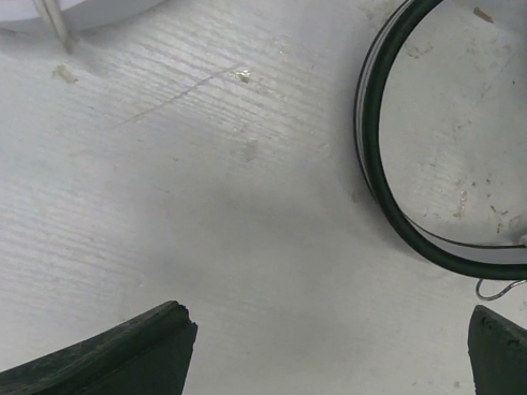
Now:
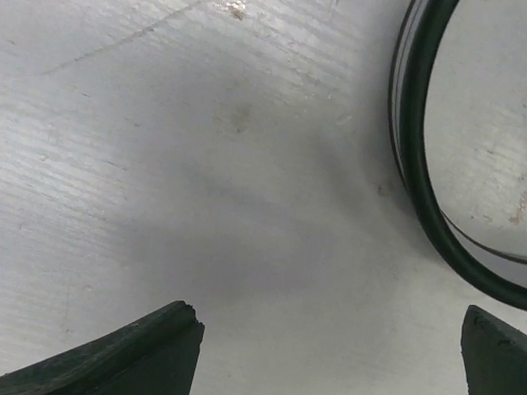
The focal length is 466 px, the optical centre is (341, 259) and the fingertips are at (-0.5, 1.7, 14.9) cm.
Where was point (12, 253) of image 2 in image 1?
[85, 258]
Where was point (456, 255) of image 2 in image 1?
[416, 240]
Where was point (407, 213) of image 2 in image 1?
[375, 213]
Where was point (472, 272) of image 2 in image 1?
[430, 251]
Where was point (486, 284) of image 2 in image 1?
[441, 260]
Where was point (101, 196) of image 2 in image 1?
[150, 213]
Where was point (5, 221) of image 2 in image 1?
[81, 235]
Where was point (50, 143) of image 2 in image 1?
[116, 176]
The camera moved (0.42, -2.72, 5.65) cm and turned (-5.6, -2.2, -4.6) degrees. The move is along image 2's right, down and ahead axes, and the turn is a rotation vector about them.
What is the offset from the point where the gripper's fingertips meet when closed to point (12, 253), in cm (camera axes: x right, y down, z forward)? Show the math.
Same point in image 1: (85, 258)
Lens distortion: small
Corrected for the turn = (85, 258) rotated by (5.6, 2.2, 4.6) degrees = (109, 193)
Disparity in x = 109 - 12 = 97 px
Pixels from centre = 109 - 341 = -232 px
Depth = (focal length * move right - pixels from centre * move ahead) / disparity = (466 * 0.42 - (-232) * 5.65) / 97 = (195.72 - (-1310.8)) / 97 = 1506.52 / 97 = 15.5 cm
Right of the camera: about -11.1 cm
Down from the camera: about -0.2 cm
Offset = (right, down, depth) - fingertips = (-11.1, -0.2, 15.5) - (-0.5, 1.7, 14.9) = (-10.6, -1.9, 0.6) cm
Between the fingers? no
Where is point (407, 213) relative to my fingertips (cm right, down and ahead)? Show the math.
Same point in image 1: (375, 213)
Lens distortion: small
Corrected for the turn = (375, 213) rotated by (5.6, 2.2, 4.6) degrees = (399, 170)
Disparity in y = 170 - 213 = -43 px
Pixels from centre = 170 - 259 = -89 px
Depth = (focal length * move down - pixels from centre * move ahead) / disparity = (466 * (-2.72) - (-89) * 5.65) / (-43) = (-1267.52 - (-502.85)) / (-43) = -764.67 / (-43) = 17.8 cm
Right of the camera = (x - centre x) * depth / focal length = (407 - 341) * 17.8 / 466 = 2.5 cm
Down from the camera = (y - centre y) * depth / focal length = (213 - 259) * 17.8 / 466 = -1.8 cm
Offset = (right, down, depth) - fingertips = (2.5, -1.8, 17.8) - (-0.5, 1.7, 14.9) = (3.0, -3.5, 2.9) cm
Between the fingers? no
